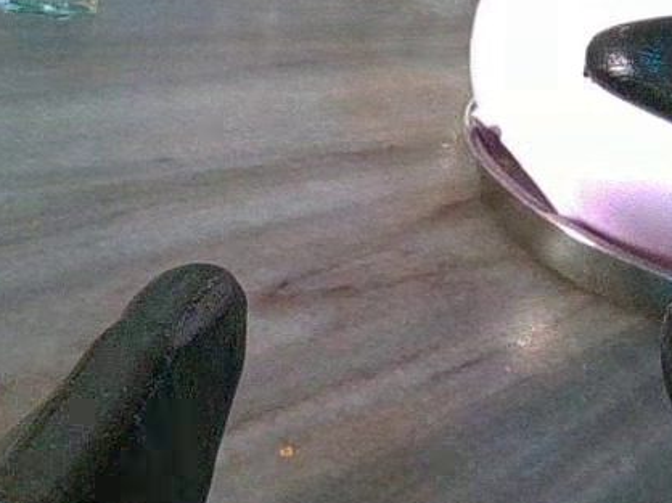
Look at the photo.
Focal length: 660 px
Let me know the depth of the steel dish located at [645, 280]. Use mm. Depth: 190mm.
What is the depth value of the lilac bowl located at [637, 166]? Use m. Close to 0.166m.
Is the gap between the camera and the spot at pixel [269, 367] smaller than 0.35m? Yes.
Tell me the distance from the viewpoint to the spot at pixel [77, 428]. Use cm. The spot at pixel [77, 428] sits about 6.4cm away.
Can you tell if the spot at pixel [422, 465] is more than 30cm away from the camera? No.
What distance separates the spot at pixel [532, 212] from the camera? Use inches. 7.9in from the camera.
